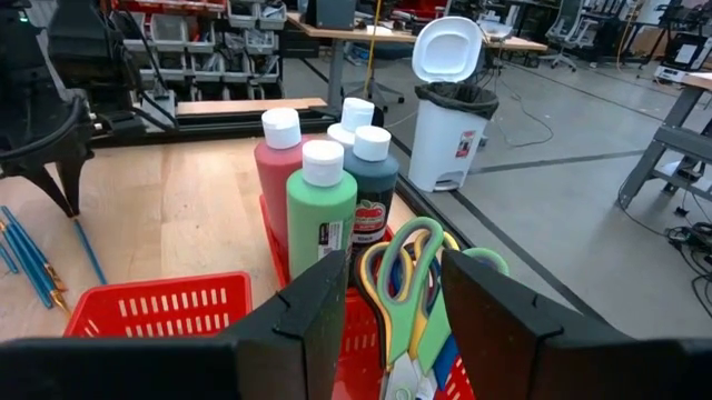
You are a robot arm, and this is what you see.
Operator: is the spot at (543, 337) closer than 0.04 metres to the camera
Answer in JSON.
Robot: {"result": false}
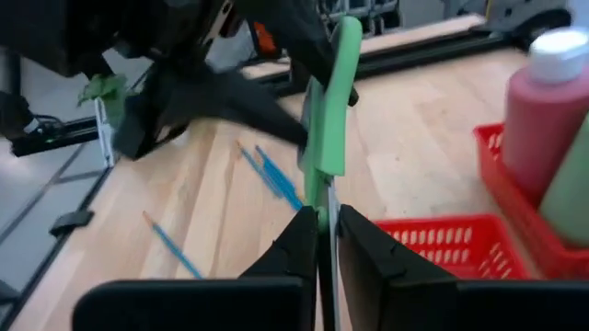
Operator: is the spot at (175, 74) closer than 0.07 metres to the camera
Answer in JSON.
Robot: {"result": false}
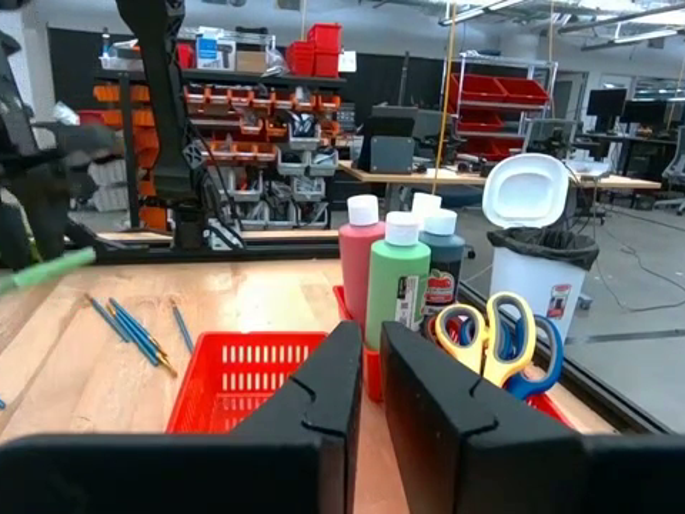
Operator: is the spot at (383, 112) closer than 4 metres to the camera
Answer in JSON.
Robot: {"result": true}
